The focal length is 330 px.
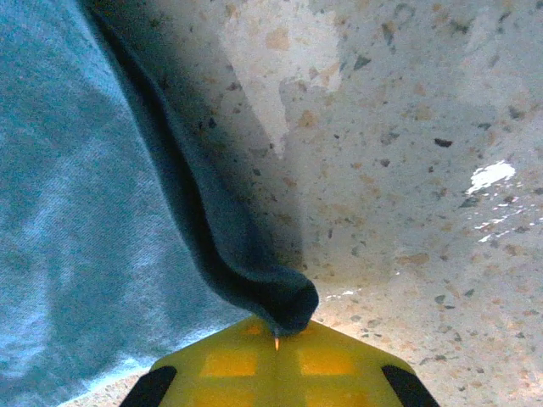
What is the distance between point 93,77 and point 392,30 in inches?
2.68

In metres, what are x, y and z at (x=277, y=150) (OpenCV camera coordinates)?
(0.001, -0.013, 0.077)

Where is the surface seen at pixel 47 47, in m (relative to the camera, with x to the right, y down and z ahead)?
(-0.054, -0.038, 0.078)

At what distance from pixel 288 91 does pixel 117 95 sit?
4.3 centimetres

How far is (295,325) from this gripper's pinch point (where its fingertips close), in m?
0.013

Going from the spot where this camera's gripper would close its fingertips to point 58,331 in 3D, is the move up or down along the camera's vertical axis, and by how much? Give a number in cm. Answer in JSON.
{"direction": "down", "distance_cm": 2.0}

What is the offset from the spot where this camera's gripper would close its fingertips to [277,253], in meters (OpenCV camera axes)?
(0.000, -0.022, 0.000)

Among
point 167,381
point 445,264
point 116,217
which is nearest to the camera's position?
point 167,381

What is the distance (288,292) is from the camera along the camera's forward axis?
3.62 inches

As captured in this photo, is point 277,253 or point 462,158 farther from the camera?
point 277,253

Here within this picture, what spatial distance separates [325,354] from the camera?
70mm

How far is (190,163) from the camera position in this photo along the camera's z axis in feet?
0.262

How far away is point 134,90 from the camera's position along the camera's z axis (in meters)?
0.075

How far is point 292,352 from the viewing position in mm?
69

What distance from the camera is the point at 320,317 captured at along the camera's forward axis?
102 millimetres

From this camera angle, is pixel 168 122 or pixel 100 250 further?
pixel 100 250

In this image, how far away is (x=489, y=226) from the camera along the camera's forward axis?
0.241 feet

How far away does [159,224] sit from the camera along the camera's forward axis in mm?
97

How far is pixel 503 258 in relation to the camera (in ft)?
0.251

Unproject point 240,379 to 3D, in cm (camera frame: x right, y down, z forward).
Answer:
(-0.6, 3.1, 6.0)

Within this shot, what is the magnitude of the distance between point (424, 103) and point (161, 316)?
0.346 ft

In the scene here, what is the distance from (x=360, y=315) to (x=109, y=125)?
0.087 m

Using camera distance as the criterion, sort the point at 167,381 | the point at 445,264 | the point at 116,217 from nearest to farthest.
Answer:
1. the point at 167,381
2. the point at 445,264
3. the point at 116,217

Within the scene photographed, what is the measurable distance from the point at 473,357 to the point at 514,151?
0.063 metres

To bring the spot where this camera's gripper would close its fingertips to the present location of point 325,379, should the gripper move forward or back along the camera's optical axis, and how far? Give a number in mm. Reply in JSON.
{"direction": "back", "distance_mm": 33}

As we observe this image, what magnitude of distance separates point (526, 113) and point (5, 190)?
14.1 centimetres
